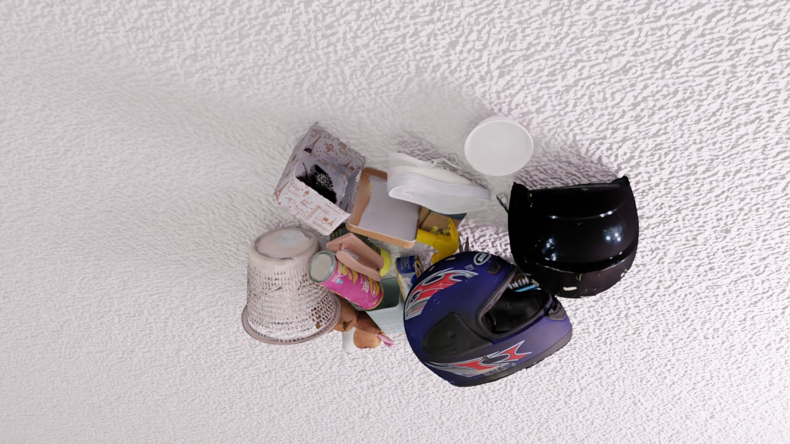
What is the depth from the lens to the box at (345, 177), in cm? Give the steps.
Edges: (290, 156), (414, 244)
Actual size across the line of sight ≈ 28.7 cm
Size in the image = √((414 − 290)² + (244 − 156)²) = 152 px
Focal length ≈ 570 px
Depth = focal length × actual size / size in the image = 570 × 28.7 / 152 = 107.6 cm
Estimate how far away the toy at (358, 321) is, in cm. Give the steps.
Edges: (338, 297), (386, 346)
Actual size across the line of sight ≈ 16.9 cm
Size in the image = √((386 − 338)² + (346 − 297)²) = 69 px
Depth = focal length × actual size / size in the image = 570 × 16.9 / 69 = 139.6 cm
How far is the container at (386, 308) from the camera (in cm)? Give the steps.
Edges: (387, 277), (389, 335)
Actual size across the line of sight ≈ 13.8 cm
Size in the image = √((389 − 387)² + (335 − 277)²) = 58 px
Depth = focal length × actual size / size in the image = 570 × 13.8 / 58 = 135.6 cm
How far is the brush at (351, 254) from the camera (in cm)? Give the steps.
Edges: (331, 239), (381, 279)
Actual size across the line of sight ≈ 13.2 cm
Size in the image = √((381 − 331)² + (279 − 239)²) = 64 px
Depth = focal length × actual size / size in the image = 570 × 13.2 / 64 = 117.6 cm
